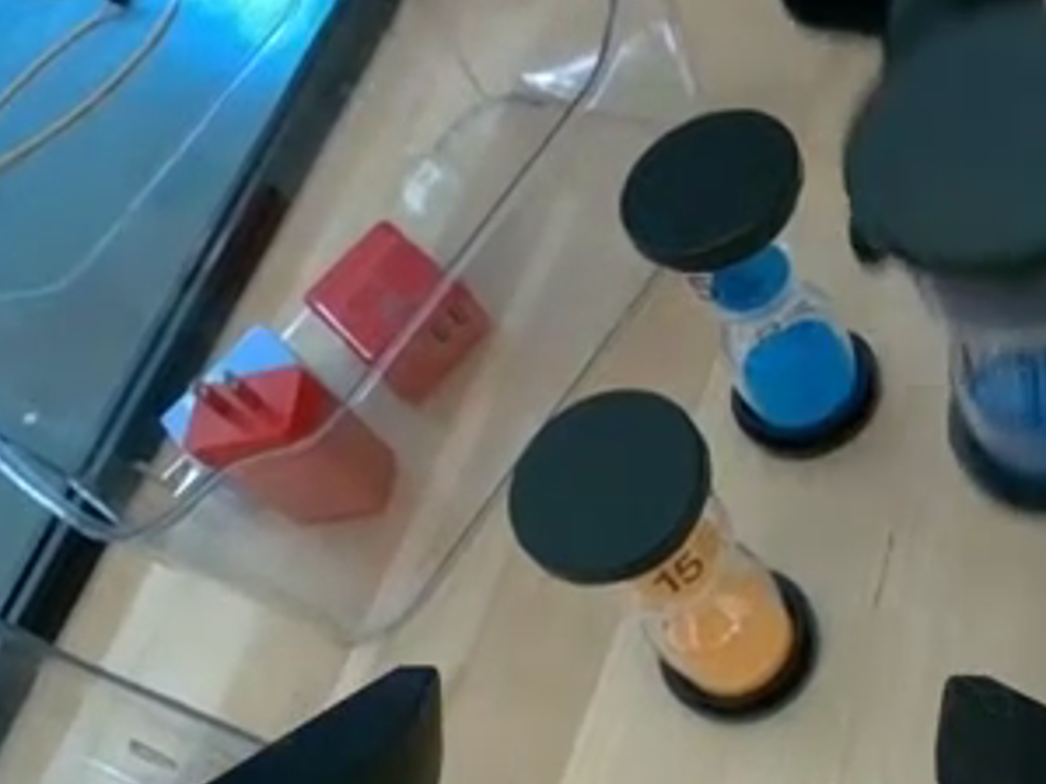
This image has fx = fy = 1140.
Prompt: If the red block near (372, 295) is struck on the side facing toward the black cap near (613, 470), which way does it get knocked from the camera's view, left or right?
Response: Left

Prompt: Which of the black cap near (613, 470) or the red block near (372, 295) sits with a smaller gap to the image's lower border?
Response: The black cap

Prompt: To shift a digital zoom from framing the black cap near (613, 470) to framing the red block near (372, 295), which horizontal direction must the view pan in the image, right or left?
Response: Left

